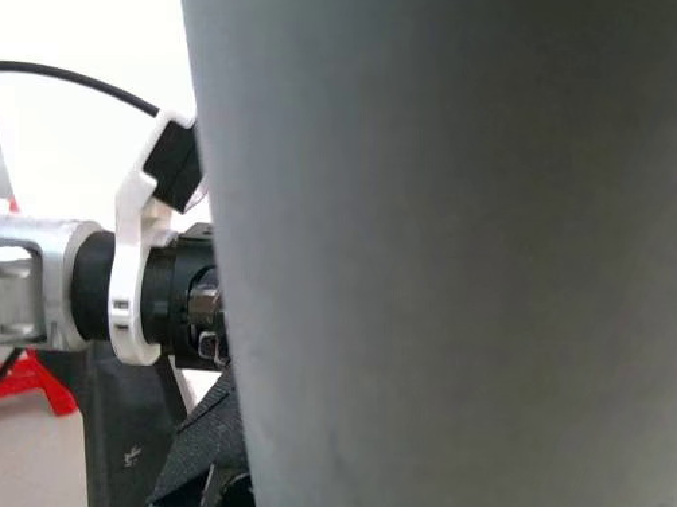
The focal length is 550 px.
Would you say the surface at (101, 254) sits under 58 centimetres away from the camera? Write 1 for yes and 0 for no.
1
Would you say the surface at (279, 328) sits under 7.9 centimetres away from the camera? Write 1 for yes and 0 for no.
1
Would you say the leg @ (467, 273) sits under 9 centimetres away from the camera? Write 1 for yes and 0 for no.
1
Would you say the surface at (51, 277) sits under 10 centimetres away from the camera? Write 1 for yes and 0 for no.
0
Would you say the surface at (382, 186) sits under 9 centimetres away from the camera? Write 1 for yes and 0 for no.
1
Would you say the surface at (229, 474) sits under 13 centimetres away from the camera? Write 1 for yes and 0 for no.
1
